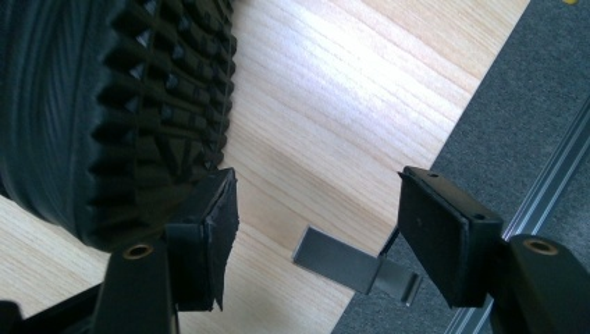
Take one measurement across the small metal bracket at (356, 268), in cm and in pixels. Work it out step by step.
True size ~ 1.9 cm
Edge pixels: (350, 286), (363, 252)
Size in the image = sqrt((363 - 350)**2 + (286 - 252)**2) = 36 px
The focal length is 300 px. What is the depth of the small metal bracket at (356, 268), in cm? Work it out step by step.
Distance from the camera = focal length * true size / size in the image = 300 * 1.9 / 36 = 15.8 cm
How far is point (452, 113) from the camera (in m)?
0.174
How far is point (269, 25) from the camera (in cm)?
16.6
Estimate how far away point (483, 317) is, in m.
0.790
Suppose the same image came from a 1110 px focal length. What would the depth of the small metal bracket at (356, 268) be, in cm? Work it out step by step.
Distance from the camera = focal length * true size / size in the image = 1110 * 1.9 / 36 = 58.6 cm
